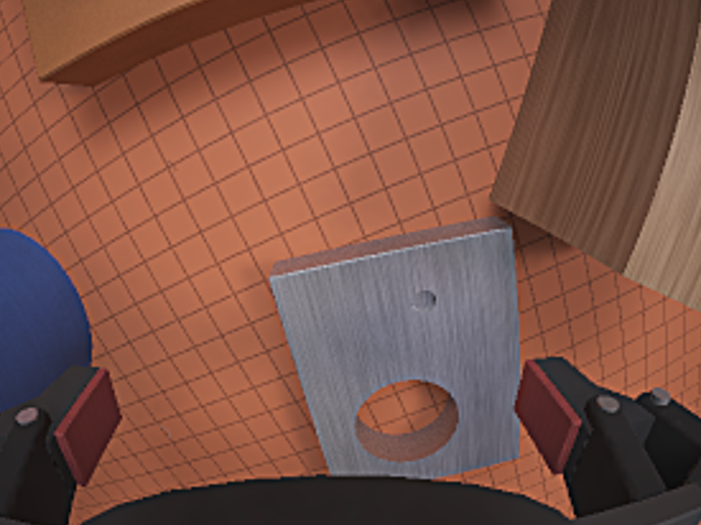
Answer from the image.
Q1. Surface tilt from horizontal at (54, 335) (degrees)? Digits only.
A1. 90

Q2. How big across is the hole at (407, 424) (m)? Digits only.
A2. 0.038

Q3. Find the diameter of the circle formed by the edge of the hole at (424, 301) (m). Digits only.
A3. 0.008

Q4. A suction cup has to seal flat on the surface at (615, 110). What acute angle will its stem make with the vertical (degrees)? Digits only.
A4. 90

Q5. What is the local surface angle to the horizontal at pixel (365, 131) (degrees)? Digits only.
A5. 0

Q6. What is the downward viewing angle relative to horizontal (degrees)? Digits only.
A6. 72

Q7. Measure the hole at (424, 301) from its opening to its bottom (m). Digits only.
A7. 0.003

